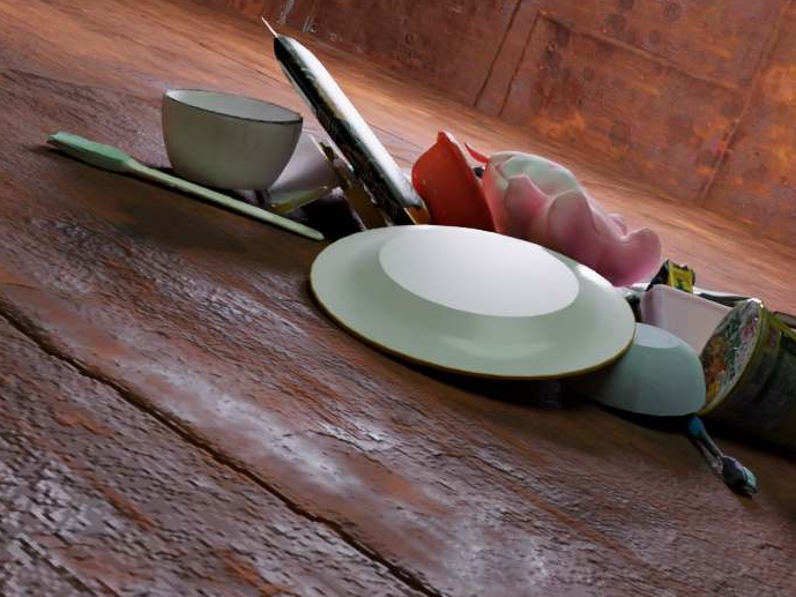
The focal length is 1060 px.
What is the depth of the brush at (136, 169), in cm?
83.5
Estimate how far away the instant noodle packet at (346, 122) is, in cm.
93.1
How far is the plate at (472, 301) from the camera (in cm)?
74.2
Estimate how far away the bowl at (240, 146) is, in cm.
90.1
